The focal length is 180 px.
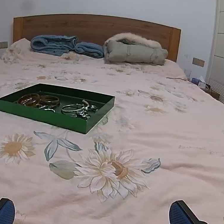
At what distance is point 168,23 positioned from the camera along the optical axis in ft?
6.094

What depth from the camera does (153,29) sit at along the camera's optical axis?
1847 mm

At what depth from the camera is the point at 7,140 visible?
0.338 meters

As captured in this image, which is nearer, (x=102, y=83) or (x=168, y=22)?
(x=102, y=83)

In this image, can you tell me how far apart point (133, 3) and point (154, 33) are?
41.7 centimetres

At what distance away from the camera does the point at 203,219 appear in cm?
21.8

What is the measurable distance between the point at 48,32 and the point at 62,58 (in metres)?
0.569

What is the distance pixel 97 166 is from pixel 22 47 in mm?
1662

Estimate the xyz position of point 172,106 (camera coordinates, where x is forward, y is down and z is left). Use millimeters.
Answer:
(676, -26, -230)

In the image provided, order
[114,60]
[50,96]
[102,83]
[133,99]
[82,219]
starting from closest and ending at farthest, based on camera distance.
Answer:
[82,219]
[50,96]
[133,99]
[102,83]
[114,60]

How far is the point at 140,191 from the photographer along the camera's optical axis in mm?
261

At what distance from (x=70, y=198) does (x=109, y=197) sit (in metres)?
0.057

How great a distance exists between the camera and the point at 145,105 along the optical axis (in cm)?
62.9

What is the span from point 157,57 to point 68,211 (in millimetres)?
1511

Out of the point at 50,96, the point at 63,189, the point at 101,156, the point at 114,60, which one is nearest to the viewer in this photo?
the point at 63,189

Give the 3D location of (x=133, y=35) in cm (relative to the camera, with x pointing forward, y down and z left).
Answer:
(160.2, -71.7, -21.2)

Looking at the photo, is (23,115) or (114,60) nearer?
(23,115)

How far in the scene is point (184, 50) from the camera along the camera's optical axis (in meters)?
1.988

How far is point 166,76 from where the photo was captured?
1.423m

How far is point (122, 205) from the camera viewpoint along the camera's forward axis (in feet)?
0.763

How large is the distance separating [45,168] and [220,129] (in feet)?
1.848

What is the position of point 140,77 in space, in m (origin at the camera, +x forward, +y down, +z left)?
(1.158, -0.228, -0.187)

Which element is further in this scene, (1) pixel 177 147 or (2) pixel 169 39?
(2) pixel 169 39
